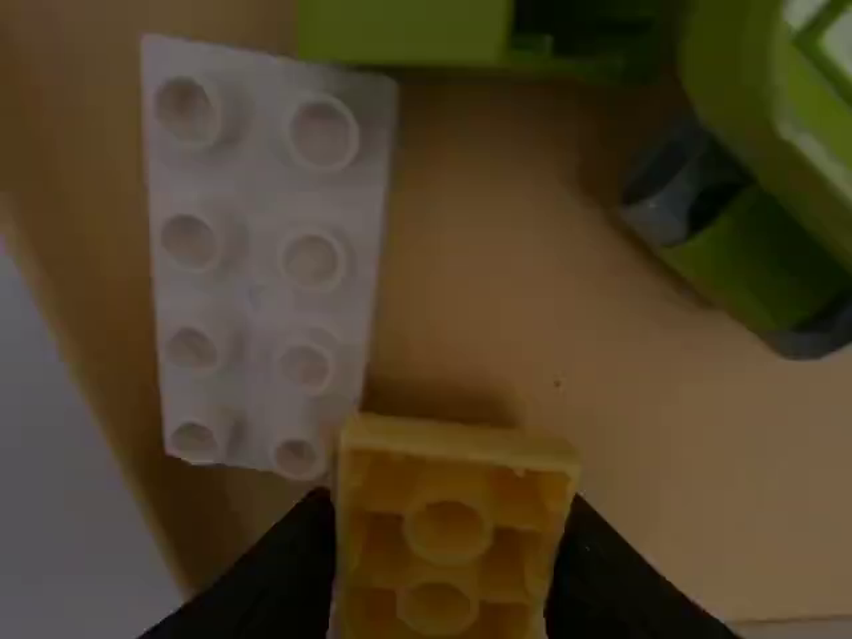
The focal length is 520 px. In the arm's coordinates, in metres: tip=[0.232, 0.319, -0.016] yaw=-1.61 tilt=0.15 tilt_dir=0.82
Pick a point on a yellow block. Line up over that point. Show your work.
Yellow block: pixel (451, 529)
Going straight down, the gripper lands at: (440, 513)
Error right in the image ≈ 0.003 m
Error up in the image ≈ 0.015 m (as if seen from straight overhead; perspective puts the point's pixel below the landing spot)
Image right, in the arm's axes = (cos(yaw), sin(yaw)) = (cos(-1.61), sin(-1.61)) = (-0.039, -0.999)
Image up, in the arm's axes = (-sin(yaw), cos(yaw)) = (0.999, -0.039)
Move = error right * image right + error up * image up = 0.003 * (-0.039, -0.999) + 0.015 * (0.999, -0.039) = (0.015, -0.004) m
Target = tip + move = (0.232, 0.319) + (0.015, -0.004) = (0.247, 0.315) m
Length of the move = sqrt(0.015^2 + (-0.004)^2) = 0.016 m
Lined up before the move (within 0.02 m)? 0.016 < 0.02, so yes
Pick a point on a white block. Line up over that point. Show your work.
White block: pixel (261, 260)
Going straight down, the gripper lands at: (440, 513)
Error right in the image ≈ -0.025 m
Error up in the image ≈ 0.048 m
Image right, in the arm's axes = (cos(yaw), sin(yaw)) = (cos(-1.61), sin(-1.61)) = (-0.039, -0.999)
Image up, in the arm's axes = (-sin(yaw), cos(yaw)) = (0.999, -0.039)
Move = error right * image right + error up * image up = -0.025 * (-0.039, -0.999) + 0.048 * (0.999, -0.039) = (0.049, 0.023) m
Target = tip + move = (0.232, 0.319) + (0.049, 0.023) = (0.281, 0.342) m
Length of the move = sqrt(0.049^2 + 0.023^2) = 0.054 m
Lined up before the move (within 0.02 m)? 0.054 >= 0.02, so no
